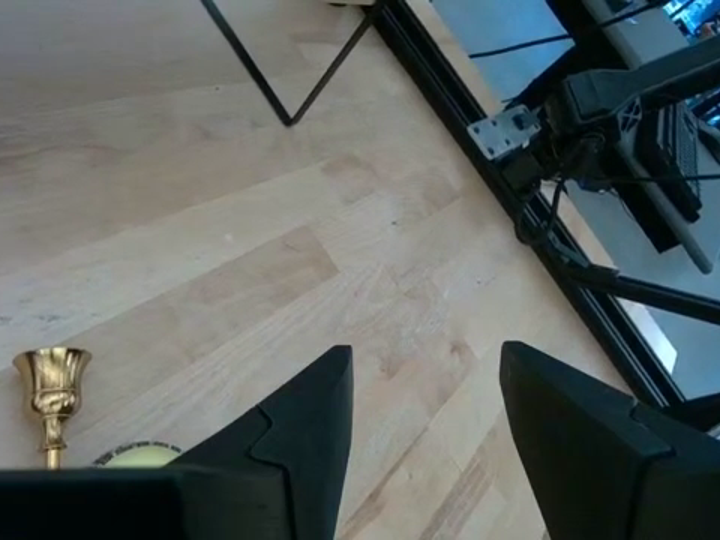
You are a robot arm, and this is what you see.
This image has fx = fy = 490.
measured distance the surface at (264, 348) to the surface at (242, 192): 125 mm
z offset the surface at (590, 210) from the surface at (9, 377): 502 mm
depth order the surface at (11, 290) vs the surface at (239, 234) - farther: the surface at (239, 234)
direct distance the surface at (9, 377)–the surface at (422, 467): 267 mm
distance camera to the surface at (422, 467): 362 mm
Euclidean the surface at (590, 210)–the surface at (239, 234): 597 mm
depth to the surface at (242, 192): 379 mm
